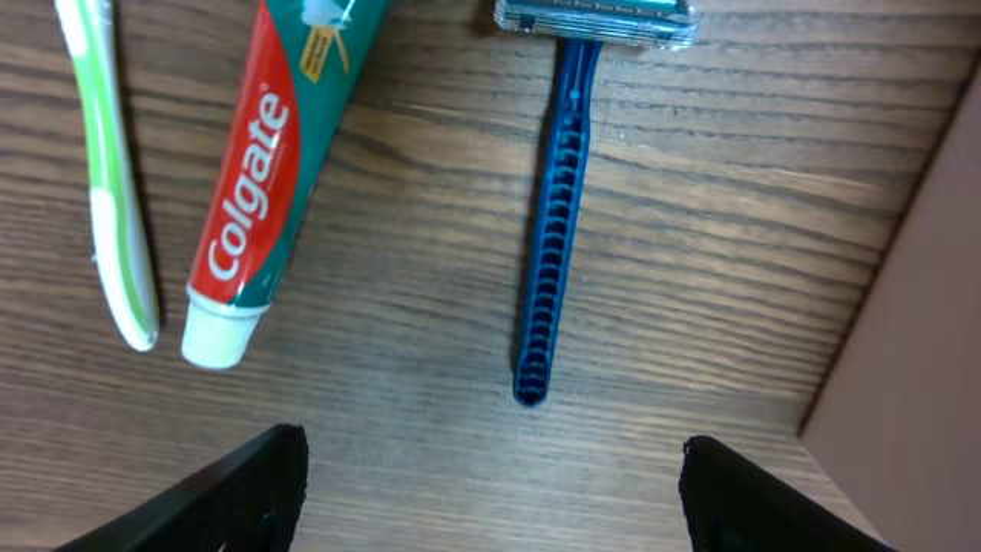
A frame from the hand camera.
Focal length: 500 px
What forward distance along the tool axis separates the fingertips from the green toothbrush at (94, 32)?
Still 0.062 meters.
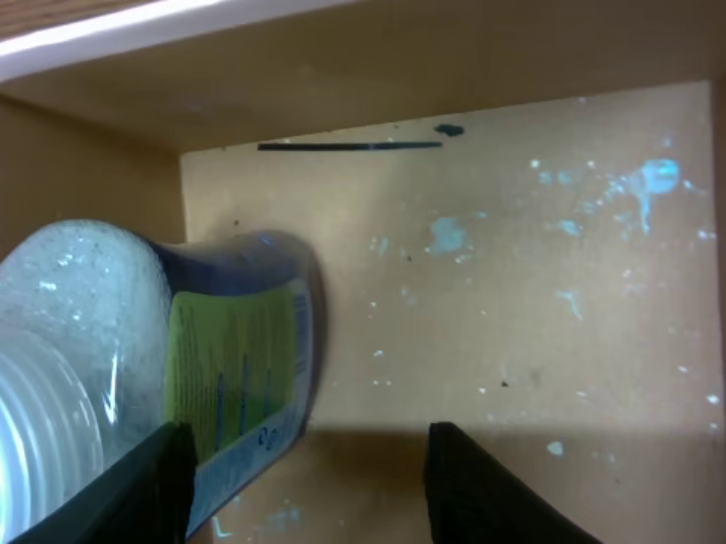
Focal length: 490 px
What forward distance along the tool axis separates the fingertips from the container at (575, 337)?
Still 0.069 meters.
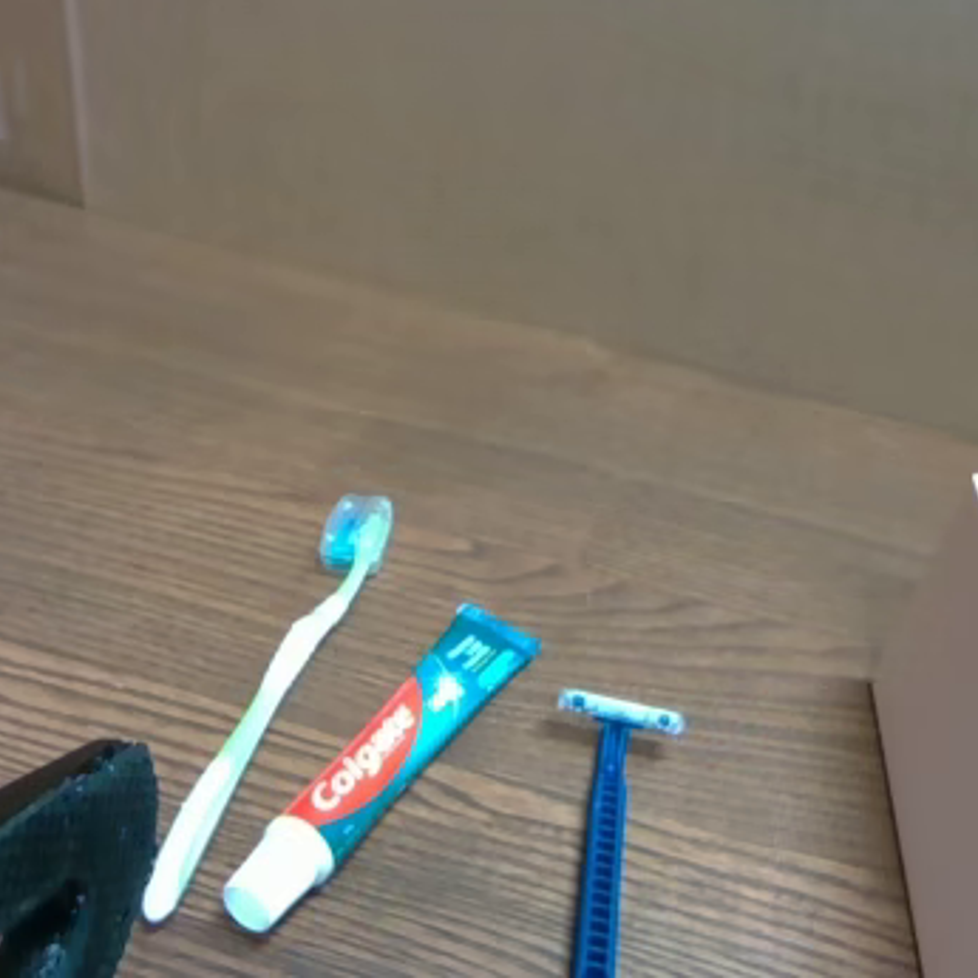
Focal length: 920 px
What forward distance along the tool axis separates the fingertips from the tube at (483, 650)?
Still 0.204 meters.
